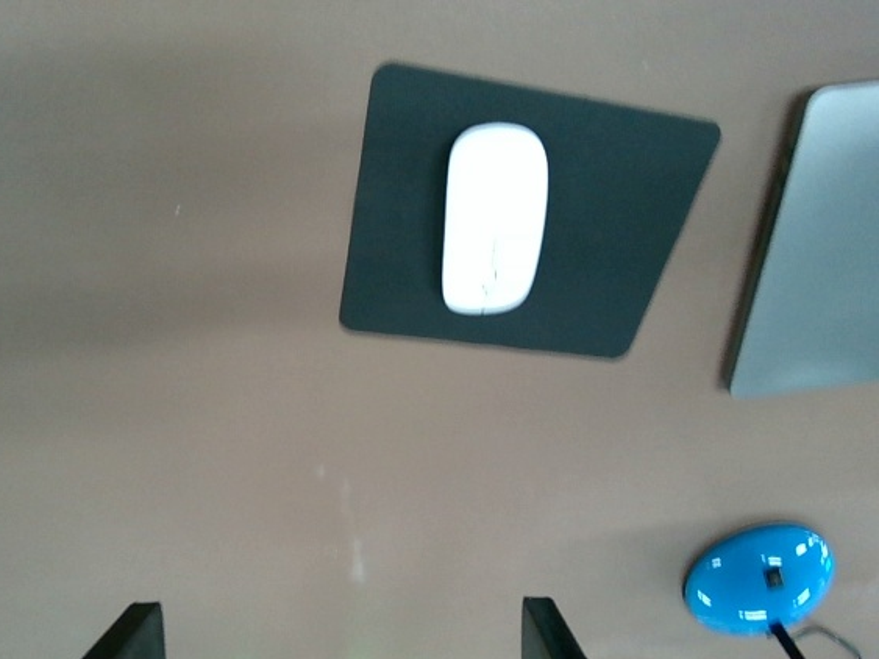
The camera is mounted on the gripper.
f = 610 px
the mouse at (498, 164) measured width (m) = 0.058
